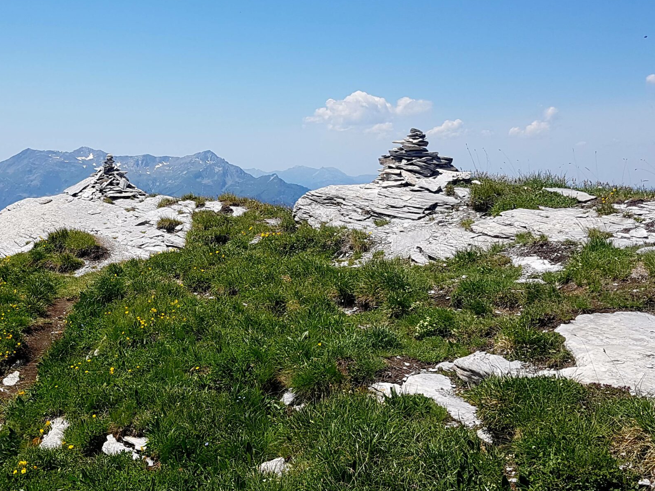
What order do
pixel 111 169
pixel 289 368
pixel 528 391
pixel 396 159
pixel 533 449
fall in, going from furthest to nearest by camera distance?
pixel 111 169 > pixel 396 159 > pixel 289 368 > pixel 528 391 > pixel 533 449

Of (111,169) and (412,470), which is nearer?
(412,470)

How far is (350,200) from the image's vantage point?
19247 millimetres

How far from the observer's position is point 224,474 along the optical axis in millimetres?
5913

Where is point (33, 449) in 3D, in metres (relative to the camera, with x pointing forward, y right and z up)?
(6.73, -4.43, -3.08)

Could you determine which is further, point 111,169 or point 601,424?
point 111,169

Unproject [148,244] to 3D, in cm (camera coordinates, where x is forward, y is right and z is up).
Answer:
(1829, -708, 3)

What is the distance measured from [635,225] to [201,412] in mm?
12530

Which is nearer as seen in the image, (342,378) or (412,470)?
(412,470)

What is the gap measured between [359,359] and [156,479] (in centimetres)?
358

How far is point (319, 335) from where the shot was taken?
352 inches

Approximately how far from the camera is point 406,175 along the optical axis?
68.8 feet

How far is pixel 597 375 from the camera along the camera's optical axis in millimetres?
7036

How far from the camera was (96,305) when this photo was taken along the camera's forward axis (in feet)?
38.9

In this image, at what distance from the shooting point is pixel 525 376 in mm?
7065

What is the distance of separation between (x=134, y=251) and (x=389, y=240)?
9600mm

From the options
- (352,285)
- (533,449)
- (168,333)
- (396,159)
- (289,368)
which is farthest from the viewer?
(396,159)

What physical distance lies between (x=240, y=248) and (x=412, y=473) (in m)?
12.1

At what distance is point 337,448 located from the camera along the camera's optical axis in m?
5.79

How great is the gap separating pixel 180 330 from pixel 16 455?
12.2ft

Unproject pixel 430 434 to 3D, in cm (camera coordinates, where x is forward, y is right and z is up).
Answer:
(600, 119, -226)

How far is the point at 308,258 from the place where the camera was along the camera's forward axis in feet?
45.4

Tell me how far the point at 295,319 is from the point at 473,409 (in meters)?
4.26
